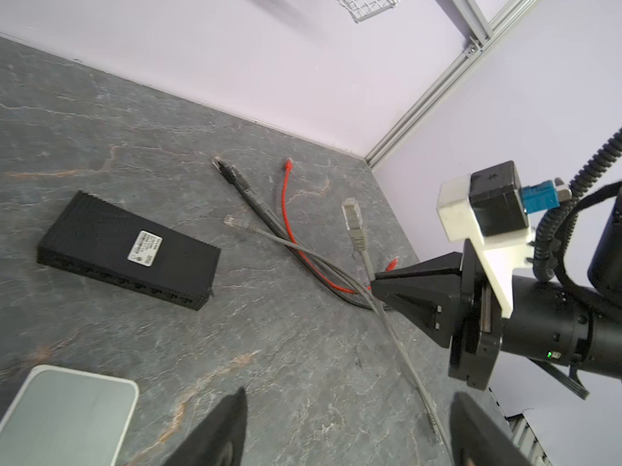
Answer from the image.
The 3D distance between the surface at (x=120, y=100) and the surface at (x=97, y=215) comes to 211 mm.
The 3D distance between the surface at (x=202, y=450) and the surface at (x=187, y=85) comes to 571 mm.
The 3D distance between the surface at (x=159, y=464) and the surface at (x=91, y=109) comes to 382 mm.
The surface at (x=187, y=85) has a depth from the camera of 538 mm.
